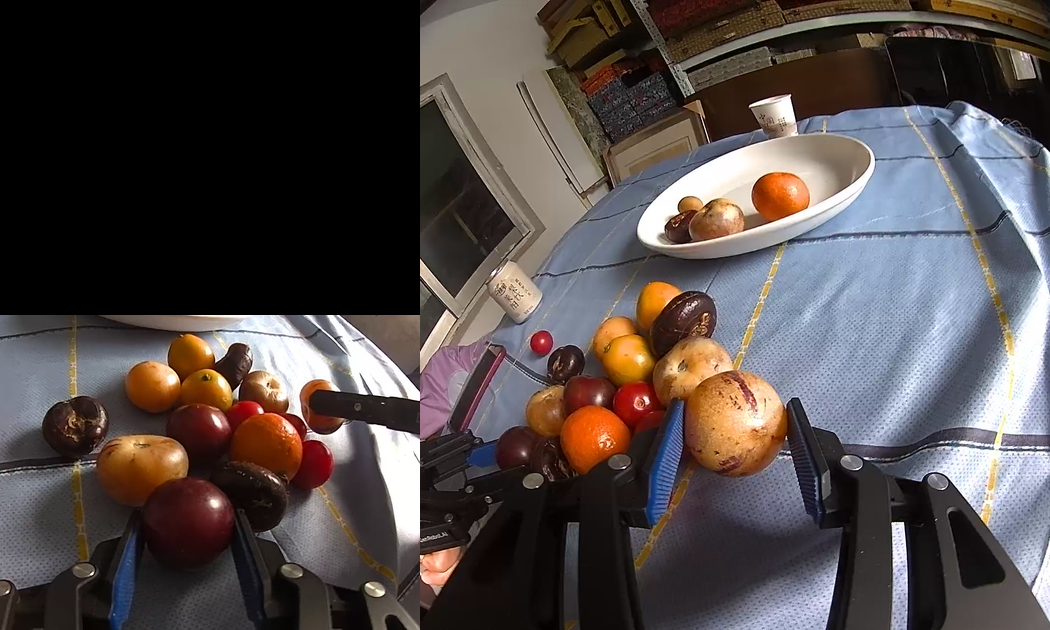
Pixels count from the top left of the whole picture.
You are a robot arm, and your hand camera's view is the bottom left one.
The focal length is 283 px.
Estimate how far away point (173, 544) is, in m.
0.104
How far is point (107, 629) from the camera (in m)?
0.062
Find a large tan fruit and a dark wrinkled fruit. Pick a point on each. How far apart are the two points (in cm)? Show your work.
Large tan fruit: pixel (141, 467), depth ≈ 13.1 cm
Dark wrinkled fruit: pixel (251, 492), depth ≈ 13.0 cm
Difference in the image plane ≈ 5.3 cm
Depth difference = 13.1 − 13.0 = 0.1 cm
Straight-line distance = √(difference in the image plane² + depth difference²) = √(5.3² + 0.1²) = 5.3 cm
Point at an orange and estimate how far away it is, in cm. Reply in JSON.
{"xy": [266, 444], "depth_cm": 15.0}
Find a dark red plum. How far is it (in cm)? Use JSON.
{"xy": [188, 520], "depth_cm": 10.4}
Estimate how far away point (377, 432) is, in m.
0.255
